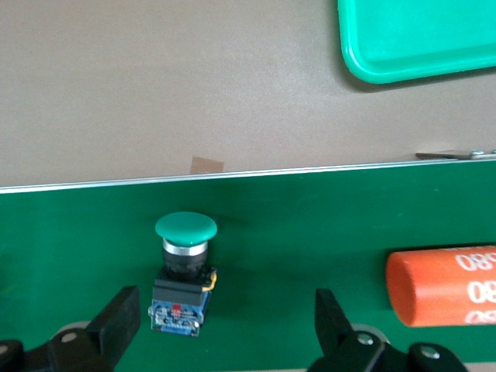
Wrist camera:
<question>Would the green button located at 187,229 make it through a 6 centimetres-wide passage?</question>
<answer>Yep.</answer>
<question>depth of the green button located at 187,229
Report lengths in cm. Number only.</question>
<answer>19</answer>
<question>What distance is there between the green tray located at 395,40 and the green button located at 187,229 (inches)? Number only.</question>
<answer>9</answer>
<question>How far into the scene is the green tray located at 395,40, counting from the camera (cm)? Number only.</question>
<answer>25</answer>
